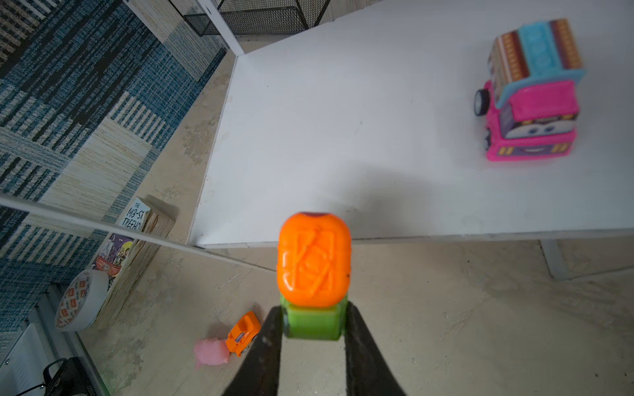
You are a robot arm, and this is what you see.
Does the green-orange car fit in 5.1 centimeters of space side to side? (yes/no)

yes

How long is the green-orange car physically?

4.1 centimeters

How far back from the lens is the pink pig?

27.5 centimeters

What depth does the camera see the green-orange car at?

7.2 centimeters

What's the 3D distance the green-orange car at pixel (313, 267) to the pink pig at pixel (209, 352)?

28.9 centimeters

